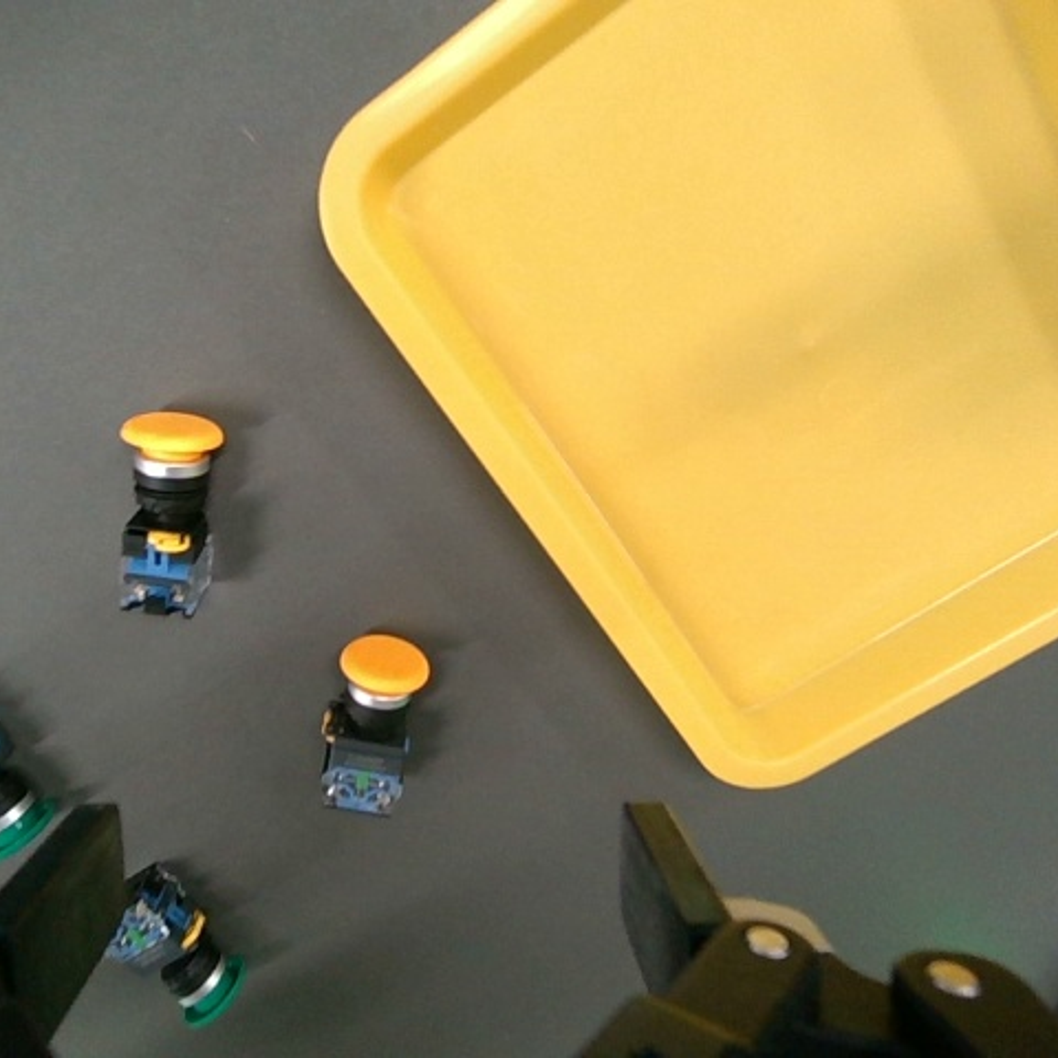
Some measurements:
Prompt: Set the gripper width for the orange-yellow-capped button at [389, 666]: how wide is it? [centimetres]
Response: 3.8 cm

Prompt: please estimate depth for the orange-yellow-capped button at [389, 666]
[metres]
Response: 0.370 m

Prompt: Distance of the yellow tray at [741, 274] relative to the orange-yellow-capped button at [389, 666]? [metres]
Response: 0.214 m

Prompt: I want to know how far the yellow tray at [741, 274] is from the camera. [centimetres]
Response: 33.0 cm

